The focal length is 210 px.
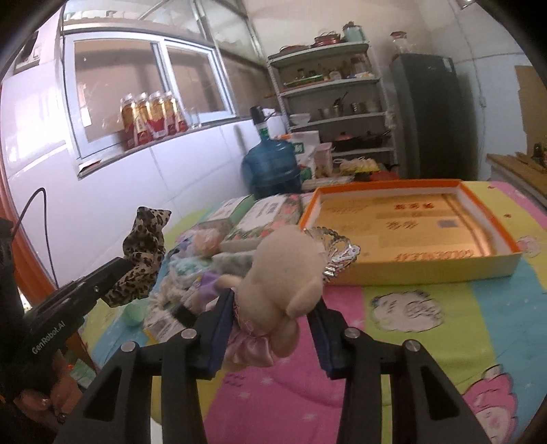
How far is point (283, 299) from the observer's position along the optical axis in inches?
3.51

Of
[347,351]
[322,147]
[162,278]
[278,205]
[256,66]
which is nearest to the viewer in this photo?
[347,351]

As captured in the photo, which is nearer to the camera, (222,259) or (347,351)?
(347,351)

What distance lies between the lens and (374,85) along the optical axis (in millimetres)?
1519

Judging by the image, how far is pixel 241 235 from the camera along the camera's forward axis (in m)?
0.262

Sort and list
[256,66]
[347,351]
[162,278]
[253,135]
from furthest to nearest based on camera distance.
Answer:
[256,66] → [253,135] → [162,278] → [347,351]

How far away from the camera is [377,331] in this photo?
0.156 m

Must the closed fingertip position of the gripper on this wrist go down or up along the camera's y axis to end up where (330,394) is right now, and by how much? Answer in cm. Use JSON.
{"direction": "down", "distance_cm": 8.2}

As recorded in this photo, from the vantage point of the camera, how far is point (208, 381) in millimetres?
158

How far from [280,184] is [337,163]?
2.052 feet

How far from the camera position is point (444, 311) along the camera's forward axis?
0.454 ft

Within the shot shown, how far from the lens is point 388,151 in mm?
1710

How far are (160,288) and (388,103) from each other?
205.2 centimetres

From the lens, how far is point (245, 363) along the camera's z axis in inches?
4.01

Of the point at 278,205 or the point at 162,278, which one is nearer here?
the point at 278,205

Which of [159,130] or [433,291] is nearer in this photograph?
[433,291]

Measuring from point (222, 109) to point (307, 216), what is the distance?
1138 millimetres

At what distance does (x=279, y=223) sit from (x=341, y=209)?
15.1 cm

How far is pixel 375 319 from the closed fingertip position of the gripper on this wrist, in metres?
0.110

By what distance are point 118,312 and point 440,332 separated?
456 millimetres

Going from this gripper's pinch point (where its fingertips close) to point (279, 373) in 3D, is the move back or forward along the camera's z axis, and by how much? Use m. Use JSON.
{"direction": "forward", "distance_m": 0.023}

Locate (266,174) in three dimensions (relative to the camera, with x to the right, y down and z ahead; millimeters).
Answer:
(-24, -332, 1053)

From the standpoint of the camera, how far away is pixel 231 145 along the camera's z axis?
0.964 metres

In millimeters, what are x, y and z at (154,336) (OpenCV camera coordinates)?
(-135, 114, 196)

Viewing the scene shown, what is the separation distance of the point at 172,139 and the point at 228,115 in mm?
641

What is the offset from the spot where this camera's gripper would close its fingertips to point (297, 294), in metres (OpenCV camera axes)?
(0.010, -0.013, -0.045)

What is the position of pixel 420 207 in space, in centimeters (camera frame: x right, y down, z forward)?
(25.3, -5.2, 28.6)
